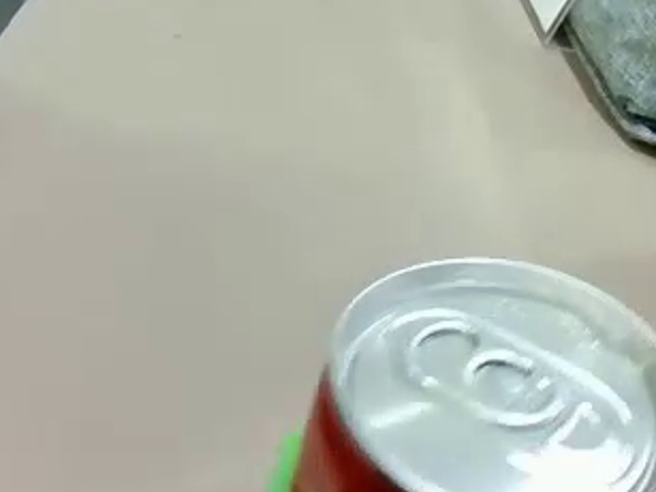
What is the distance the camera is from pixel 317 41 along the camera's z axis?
412mm

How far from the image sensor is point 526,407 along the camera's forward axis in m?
0.099

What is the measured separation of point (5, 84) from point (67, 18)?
7.2 centimetres

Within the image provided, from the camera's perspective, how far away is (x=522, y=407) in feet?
0.323

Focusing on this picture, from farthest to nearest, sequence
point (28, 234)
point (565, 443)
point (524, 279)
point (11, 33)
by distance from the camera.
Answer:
point (11, 33), point (28, 234), point (524, 279), point (565, 443)

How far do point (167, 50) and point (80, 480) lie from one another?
0.245 metres

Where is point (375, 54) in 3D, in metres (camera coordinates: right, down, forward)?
(0.025, -0.103, 0.410)

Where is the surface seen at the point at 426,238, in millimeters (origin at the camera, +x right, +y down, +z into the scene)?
(39, -3, 307)

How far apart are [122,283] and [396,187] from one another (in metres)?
0.124

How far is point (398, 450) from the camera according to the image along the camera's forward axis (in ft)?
0.300

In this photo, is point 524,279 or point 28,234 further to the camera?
point 28,234

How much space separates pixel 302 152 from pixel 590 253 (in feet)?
0.431

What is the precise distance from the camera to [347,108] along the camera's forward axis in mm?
368

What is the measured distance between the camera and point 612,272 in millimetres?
306

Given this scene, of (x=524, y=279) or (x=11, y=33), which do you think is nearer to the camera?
(x=524, y=279)

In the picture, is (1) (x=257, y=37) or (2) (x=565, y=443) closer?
(2) (x=565, y=443)

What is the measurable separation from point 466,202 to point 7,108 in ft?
0.704

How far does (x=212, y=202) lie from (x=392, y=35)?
0.592 feet

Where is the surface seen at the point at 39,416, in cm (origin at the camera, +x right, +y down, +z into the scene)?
(-8.9, 5.2, 22.5)

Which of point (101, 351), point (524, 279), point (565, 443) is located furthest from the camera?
point (101, 351)

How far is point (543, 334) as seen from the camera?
10.9 cm

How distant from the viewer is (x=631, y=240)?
1.064 feet

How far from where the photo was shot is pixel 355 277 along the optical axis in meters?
0.286
